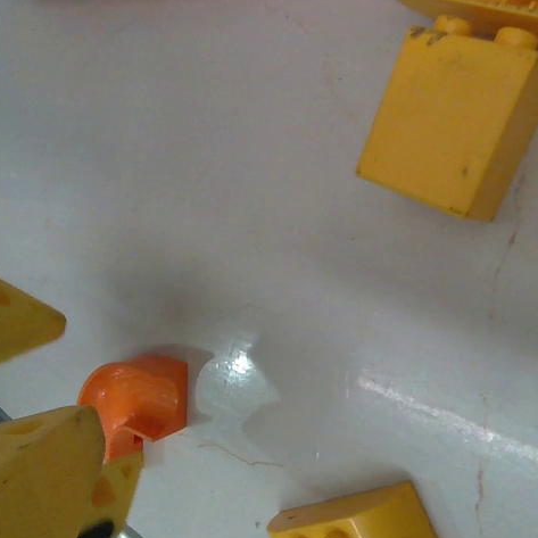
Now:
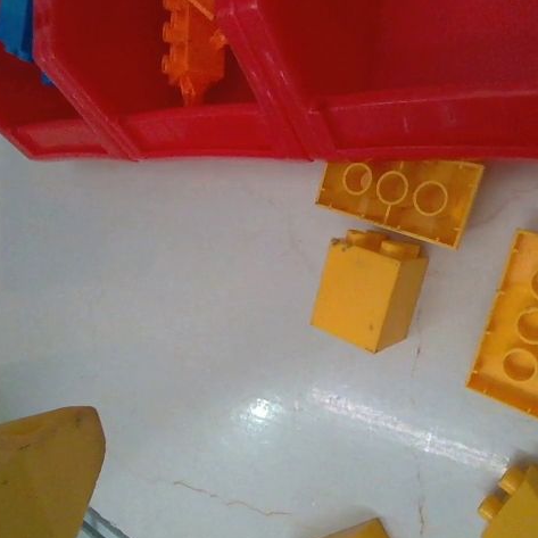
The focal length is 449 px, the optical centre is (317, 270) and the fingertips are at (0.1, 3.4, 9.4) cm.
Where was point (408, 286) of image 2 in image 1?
[525, 121]
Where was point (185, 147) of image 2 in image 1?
out of view
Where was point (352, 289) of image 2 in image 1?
[437, 108]
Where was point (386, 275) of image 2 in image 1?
[505, 80]
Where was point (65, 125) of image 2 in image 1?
out of view
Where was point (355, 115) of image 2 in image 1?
out of view
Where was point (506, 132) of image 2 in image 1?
out of view
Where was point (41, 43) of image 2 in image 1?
out of view
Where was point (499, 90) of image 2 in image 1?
out of view
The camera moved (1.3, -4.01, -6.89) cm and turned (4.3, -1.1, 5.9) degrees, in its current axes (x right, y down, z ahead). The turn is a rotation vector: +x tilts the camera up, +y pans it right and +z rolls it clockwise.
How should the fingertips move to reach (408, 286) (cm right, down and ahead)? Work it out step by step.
In image 1: (525, 121)
Lens distortion: small
Without the rotation = (525, 121) rotated by (-4.3, 1.1, -5.9) degrees = (516, 136)
Shift in y = 136 - 286 = -150 px
Pixels from centre = 136 - 270 = -134 px
Depth = (focal length * move down - pixels from centre * move ahead) / shift = (449 * (-4.01) - (-134) * (-6.89)) / (-150) = (-1800.49 - 923.26) / (-150) = -2723.75 / (-150) = 18.2 cm
Right of the camera = (x - centre x) * depth / focal length = (408 - 317) * 18.2 / 449 = 3.7 cm
Down from the camera = (y - centre y) * depth / focal length = (286 - 270) * 18.2 / 449 = 0.6 cm
Offset = (right, down, depth) - fingertips = (3.7, 0.6, 18.2) - (0.1, 3.4, 9.4) = (3.6, -2.8, 8.8) cm
Would the fingertips close on that exact spot? no
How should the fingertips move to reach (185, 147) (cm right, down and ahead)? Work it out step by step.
In image 1: out of view, so can't triangulate
Depth ~ 21.9 cm
Right of the camera = (x - centre x) * depth / focal length = (185 - 317) * 21.9 / 449 = -6.4 cm
Down from the camera = (y - centre y) * depth / focal length = (147 - 270) * 21.9 / 449 = -6.0 cm
Offset = (right, down, depth) - fingertips = (-6.4, -6.0, 21.9) - (0.1, 3.4, 9.4) = (-6.5, -9.4, 12.5) cm
Would the fingertips close on that exact spot? no
